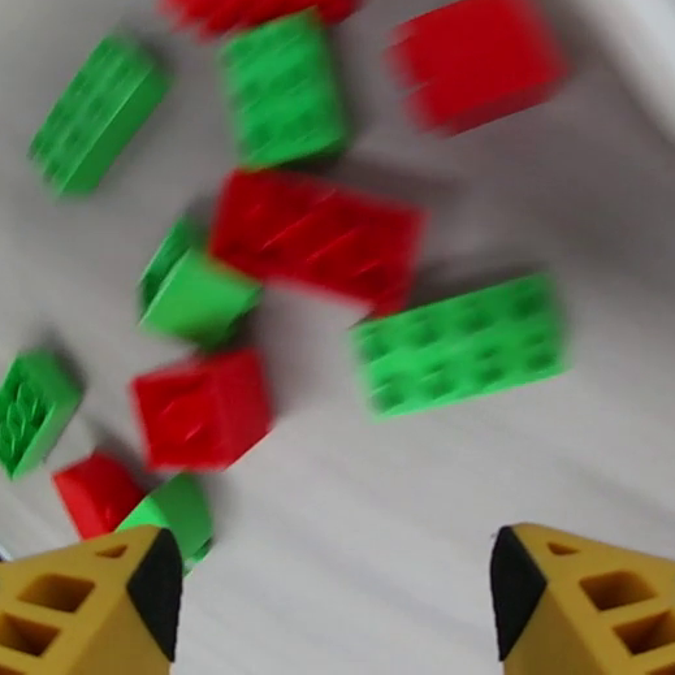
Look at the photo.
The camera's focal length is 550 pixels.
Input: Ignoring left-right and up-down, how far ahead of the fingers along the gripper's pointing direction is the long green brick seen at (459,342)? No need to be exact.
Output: 8 centimetres.
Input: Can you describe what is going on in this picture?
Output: Red and green toy building bricks lie scattered on a pale grey surface, some upright and others tipped over. Two yellow gripper fingers with black tips reach in from the bottom corners. The image is somewhat blurry, and nothing is held between the fingers.
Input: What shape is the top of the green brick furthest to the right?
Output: A long rectangle with round studs
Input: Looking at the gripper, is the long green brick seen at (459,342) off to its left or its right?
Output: Right.
